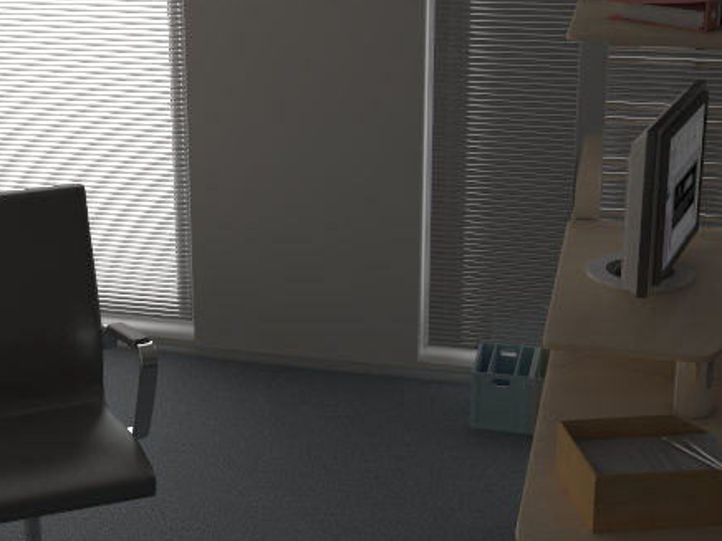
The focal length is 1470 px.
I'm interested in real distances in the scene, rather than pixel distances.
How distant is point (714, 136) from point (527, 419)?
106 centimetres

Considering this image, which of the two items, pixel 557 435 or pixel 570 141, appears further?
pixel 570 141

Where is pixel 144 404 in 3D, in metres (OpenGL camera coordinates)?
(-0.51, -0.32, -3.44)

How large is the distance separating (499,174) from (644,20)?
153cm

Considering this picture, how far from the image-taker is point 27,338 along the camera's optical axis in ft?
11.8

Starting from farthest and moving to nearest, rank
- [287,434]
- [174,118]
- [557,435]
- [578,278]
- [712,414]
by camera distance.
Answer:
[174,118] → [287,434] → [578,278] → [712,414] → [557,435]

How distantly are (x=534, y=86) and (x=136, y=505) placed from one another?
182 cm

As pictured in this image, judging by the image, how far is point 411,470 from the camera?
448cm

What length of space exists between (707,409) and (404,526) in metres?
1.23

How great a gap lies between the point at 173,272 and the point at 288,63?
0.92 metres

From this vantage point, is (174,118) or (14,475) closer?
(14,475)

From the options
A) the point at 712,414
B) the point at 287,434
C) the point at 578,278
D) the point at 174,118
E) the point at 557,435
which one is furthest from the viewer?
the point at 174,118

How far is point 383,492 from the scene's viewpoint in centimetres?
436

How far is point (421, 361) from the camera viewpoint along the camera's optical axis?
5.11 m

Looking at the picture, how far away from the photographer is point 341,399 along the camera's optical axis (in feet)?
16.2

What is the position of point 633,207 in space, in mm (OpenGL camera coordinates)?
(580, 137, -3228)

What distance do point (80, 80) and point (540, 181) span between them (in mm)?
1665

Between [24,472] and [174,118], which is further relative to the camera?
[174,118]

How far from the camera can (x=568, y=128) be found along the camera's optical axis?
480 cm

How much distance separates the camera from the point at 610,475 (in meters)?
2.71

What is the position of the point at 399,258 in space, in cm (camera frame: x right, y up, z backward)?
(13, 4, -499)

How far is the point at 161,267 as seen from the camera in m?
5.27

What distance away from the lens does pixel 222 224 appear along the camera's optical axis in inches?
200
